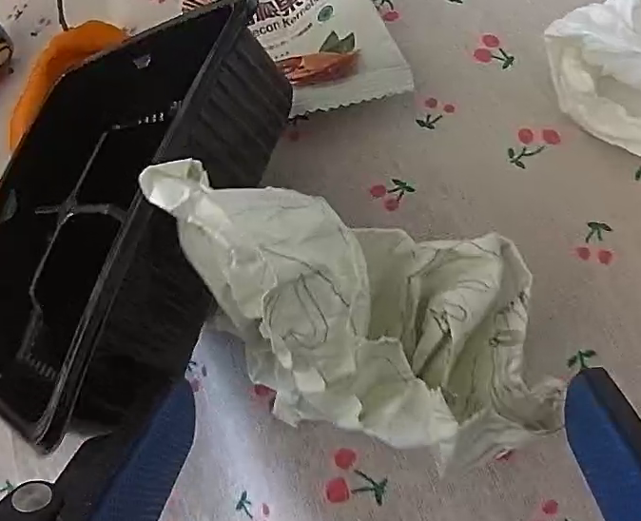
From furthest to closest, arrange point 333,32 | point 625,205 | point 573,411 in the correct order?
point 333,32 > point 625,205 > point 573,411

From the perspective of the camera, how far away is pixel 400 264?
0.402 feet

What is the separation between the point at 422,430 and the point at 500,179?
90mm

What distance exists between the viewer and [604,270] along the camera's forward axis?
148 mm

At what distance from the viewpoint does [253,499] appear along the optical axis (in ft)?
0.494

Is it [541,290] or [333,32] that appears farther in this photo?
[333,32]

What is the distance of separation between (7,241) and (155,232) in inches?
3.48

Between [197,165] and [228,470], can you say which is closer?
[197,165]

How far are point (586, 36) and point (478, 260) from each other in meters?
0.080

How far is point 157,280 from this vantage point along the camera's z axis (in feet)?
0.382

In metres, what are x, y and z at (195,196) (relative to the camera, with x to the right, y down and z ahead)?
(-0.022, -0.011, 0.100)

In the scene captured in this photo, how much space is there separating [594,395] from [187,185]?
3.18 inches

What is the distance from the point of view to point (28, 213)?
0.175m

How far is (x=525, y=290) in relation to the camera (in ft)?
0.402

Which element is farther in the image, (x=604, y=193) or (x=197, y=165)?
(x=604, y=193)

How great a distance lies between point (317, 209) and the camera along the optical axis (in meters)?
0.105

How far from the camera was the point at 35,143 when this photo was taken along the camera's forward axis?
179 millimetres

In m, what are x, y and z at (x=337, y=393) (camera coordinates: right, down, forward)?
(0.003, 0.024, 0.105)

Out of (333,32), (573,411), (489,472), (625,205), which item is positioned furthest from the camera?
(333,32)

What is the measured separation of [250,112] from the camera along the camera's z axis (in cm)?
13.6

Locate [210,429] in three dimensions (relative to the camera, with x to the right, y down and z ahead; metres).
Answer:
(-0.032, 0.049, 0.164)

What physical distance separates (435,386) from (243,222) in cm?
4.9

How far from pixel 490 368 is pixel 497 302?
1.4cm
